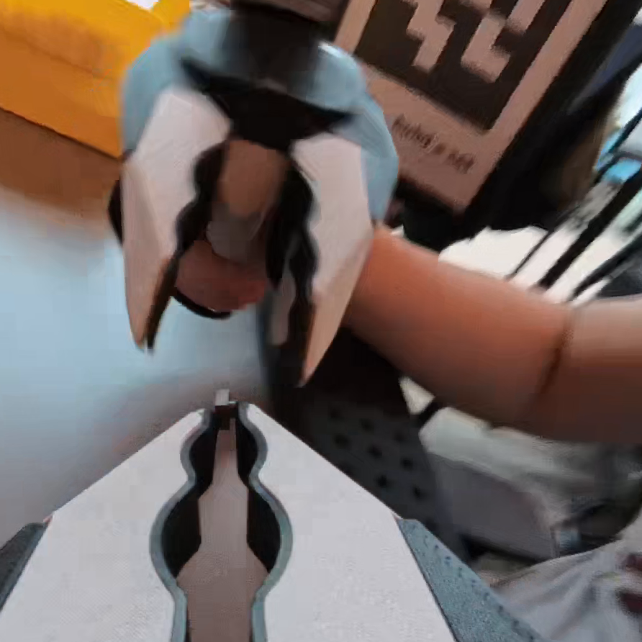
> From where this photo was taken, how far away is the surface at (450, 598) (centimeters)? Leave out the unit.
7.7
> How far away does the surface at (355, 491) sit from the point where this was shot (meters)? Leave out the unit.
0.101
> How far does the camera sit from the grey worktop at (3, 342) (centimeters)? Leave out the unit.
26.9
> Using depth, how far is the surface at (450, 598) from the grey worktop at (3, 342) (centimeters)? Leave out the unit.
26.0
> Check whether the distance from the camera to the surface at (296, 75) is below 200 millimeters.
No
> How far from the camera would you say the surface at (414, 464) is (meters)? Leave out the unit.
0.325
